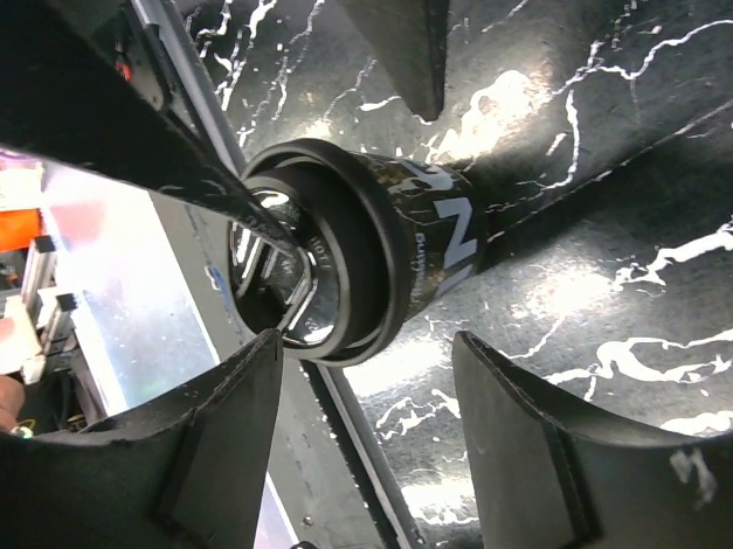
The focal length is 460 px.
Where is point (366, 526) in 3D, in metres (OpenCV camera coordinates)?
(0.000, 0.194, 0.348)

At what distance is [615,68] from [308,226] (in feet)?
0.450

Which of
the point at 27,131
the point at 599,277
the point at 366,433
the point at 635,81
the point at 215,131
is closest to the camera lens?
the point at 27,131

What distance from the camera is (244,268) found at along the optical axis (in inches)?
7.35

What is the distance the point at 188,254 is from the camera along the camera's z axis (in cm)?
44.2

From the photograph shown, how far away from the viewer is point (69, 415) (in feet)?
3.188

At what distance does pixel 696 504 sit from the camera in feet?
0.139

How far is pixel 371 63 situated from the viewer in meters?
0.258

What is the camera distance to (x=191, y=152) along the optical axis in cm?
9.4

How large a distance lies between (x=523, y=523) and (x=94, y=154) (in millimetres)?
99

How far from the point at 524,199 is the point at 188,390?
17.4cm

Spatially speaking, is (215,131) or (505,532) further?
(215,131)

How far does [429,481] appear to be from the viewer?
0.296m

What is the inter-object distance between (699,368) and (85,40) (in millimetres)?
220

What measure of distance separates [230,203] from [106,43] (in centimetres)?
41.3

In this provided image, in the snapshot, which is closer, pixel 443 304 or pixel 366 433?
pixel 443 304

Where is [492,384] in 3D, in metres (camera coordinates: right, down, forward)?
(0.028, 0.025, 0.101)

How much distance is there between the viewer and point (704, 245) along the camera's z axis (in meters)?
0.171

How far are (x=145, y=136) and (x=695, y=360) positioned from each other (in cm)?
20.7

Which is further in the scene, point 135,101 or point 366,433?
point 366,433

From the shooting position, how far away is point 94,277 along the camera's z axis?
65.3 cm

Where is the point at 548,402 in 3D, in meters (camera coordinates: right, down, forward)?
(0.035, 0.024, 0.086)

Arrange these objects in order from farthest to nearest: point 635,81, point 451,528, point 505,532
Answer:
point 451,528 > point 635,81 > point 505,532
